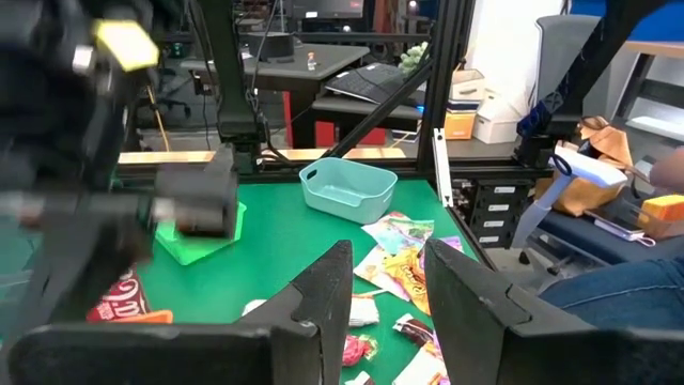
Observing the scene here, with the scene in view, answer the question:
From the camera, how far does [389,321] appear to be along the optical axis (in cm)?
39.1

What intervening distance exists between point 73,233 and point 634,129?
175.9 cm

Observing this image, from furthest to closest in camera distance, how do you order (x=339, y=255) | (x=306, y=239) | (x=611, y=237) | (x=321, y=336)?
(x=611, y=237)
(x=306, y=239)
(x=339, y=255)
(x=321, y=336)

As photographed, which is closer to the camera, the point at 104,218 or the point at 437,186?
the point at 104,218

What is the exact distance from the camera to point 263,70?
3.222ft

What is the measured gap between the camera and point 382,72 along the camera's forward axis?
116.0 cm

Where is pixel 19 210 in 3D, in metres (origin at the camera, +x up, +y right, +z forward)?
(-0.006, -0.142, 0.149)

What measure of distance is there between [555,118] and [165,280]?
2.344 feet

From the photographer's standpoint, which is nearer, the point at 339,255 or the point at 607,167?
the point at 339,255

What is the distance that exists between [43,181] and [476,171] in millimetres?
697

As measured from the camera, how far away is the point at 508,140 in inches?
133.83

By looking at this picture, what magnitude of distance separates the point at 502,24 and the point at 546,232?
2767mm

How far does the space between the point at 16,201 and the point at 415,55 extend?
102.4cm

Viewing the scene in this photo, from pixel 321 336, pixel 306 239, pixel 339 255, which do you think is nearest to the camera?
pixel 321 336

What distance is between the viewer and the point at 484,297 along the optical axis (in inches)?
2.63

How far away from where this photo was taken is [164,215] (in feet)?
0.537

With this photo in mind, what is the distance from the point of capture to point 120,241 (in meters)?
0.159

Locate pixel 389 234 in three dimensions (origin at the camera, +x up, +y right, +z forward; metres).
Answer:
(-0.056, 0.064, 0.501)

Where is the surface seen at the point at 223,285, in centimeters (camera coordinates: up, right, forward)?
(-11.2, -15.3, 43.5)

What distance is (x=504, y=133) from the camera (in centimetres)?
335.2

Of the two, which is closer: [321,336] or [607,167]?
[321,336]

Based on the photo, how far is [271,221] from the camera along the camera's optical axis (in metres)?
0.562

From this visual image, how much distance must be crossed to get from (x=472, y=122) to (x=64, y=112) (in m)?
3.599
